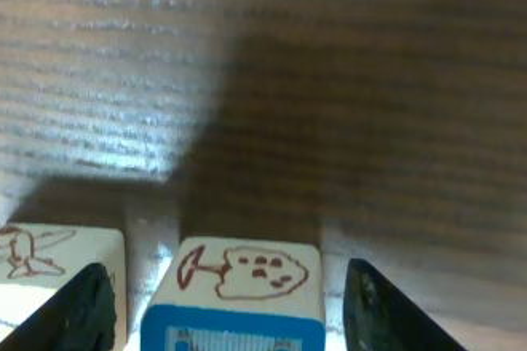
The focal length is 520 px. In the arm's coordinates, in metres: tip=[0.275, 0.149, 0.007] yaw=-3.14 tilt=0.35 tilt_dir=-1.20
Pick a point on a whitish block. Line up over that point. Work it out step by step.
Whitish block: at (232, 321)
Going straight down, the gripper lands at: (217, 307)
Offset right in the image: about 0.004 m
Offset up in the image: about 0.005 m (as if seen from straight overhead; perspective puts the point's pixel below the landing spot)
Image right, in the arm's axes = (cos(yaw), sin(yaw)) = (cos(-3.14), sin(-3.14)) = (-1.000, -0.002)
Image up, in the arm's axes = (-sin(yaw), cos(yaw)) = (0.002, -1.000)
Move = offset right * image right + offset up * image up = 0.004 * (-1.000, -0.002) + 0.005 * (0.002, -1.000) = (-0.004, -0.005) m
New position = tip + move = (0.275, 0.149) + (-0.004, -0.005) = (0.271, 0.144) m
Length of the move = sqrt((-0.004)^2 + (-0.005)^2) = 0.006 m
Lined up already (within 0.02 m)? 0.006 < 0.02, so yes
